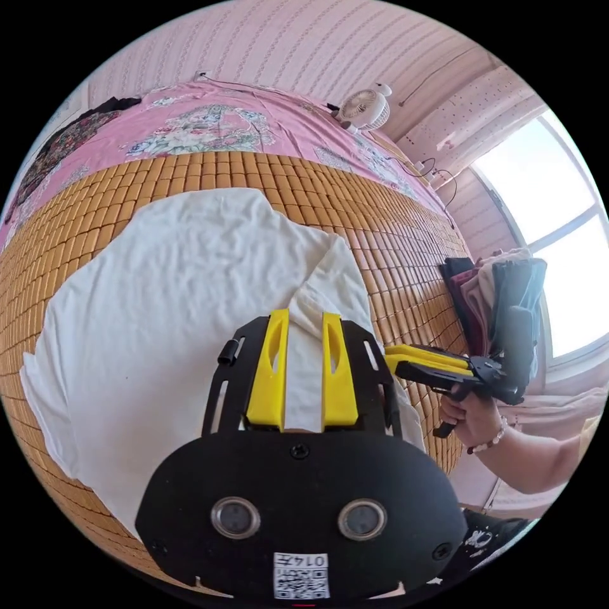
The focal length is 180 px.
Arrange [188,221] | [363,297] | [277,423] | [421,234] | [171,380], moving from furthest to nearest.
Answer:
[421,234] > [363,297] > [188,221] > [171,380] > [277,423]

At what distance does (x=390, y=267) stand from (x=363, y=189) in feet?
0.687

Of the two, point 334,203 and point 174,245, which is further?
point 334,203

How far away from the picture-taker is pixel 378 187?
0.370 meters

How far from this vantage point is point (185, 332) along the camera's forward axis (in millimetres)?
127

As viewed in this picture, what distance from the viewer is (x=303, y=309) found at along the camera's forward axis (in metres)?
0.180

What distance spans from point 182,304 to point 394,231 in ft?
1.231

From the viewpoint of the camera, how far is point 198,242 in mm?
151

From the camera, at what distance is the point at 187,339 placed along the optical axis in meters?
0.126

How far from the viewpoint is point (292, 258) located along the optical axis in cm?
19.2

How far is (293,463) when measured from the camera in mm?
42

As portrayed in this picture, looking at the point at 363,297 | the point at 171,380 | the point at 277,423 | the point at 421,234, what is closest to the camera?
the point at 277,423

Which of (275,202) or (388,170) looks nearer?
(275,202)

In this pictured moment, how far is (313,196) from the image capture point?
257 millimetres

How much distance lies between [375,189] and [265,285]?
391 millimetres

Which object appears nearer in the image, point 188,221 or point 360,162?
point 188,221

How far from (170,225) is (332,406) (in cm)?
21.5

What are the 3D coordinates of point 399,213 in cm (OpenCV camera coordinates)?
(22.7, -24.0, 36.7)

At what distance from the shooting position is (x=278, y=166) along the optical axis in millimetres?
250

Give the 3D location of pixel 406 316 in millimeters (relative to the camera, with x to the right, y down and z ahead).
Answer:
(151, 10, 249)

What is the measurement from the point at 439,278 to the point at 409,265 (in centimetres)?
13.8

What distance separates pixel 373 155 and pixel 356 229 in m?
0.513

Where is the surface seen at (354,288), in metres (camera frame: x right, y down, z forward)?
(0.058, -0.028, 0.217)
